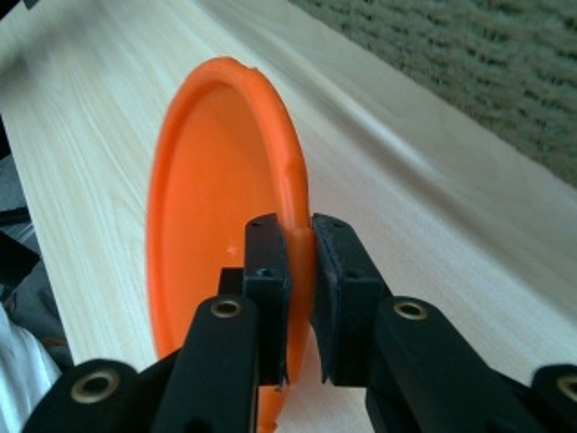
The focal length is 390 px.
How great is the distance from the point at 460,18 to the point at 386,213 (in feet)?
0.28

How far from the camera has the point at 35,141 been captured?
1.059 ft

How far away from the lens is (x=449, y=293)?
0.549ft

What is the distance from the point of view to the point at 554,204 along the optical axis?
0.17 metres

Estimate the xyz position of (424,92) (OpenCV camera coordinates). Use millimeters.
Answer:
(69, -63, 206)

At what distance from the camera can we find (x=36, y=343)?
324mm

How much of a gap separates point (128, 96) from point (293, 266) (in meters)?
0.27

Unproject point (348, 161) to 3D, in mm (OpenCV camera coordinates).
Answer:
(31, -28, 206)

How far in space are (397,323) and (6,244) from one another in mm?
577

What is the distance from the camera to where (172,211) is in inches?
8.29

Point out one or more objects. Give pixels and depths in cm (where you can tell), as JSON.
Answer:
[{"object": "basket wall", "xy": [503, 82], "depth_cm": 15.3}, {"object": "plate", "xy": [222, 208]}]

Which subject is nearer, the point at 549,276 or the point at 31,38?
the point at 549,276

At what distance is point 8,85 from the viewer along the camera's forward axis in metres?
0.38

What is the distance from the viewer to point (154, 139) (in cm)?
26.7

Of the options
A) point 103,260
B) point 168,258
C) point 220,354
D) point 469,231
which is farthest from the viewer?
point 103,260

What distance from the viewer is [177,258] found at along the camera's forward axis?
0.20 metres

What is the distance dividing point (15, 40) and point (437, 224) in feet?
1.58

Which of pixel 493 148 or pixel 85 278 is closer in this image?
pixel 493 148
